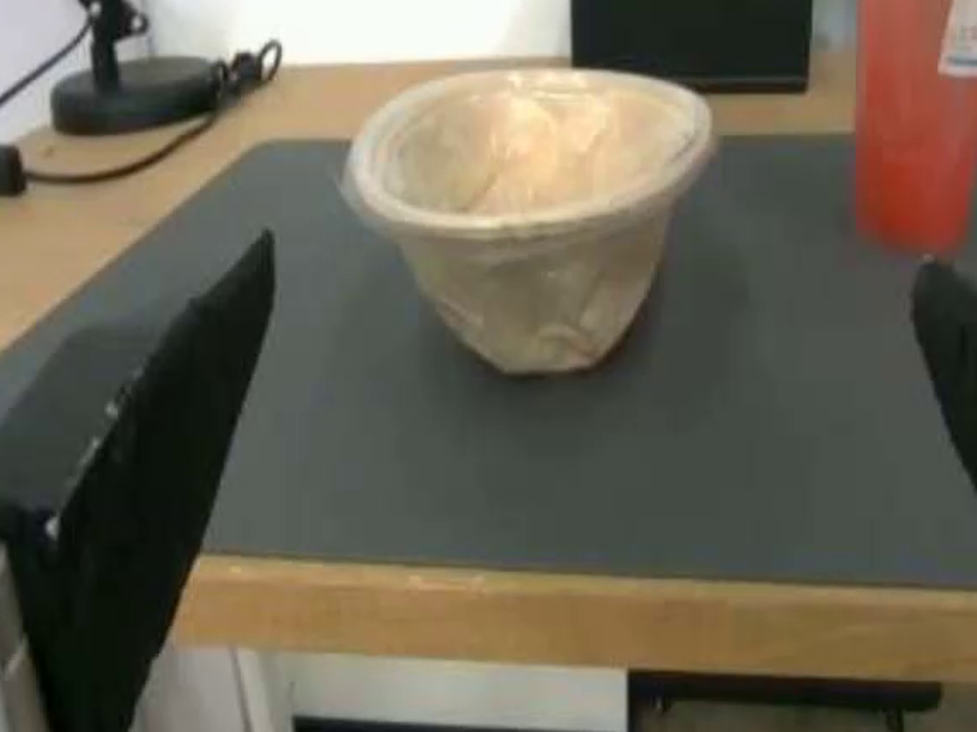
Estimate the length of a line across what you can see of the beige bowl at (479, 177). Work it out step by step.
Physical size ≈ 12.9 cm
Edges: (365, 126), (657, 258)
Apparent size = √((657 - 365)² + (258 - 126)²) = 320 px
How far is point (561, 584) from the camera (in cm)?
25.1
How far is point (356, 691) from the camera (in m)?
1.170
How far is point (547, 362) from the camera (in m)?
0.329
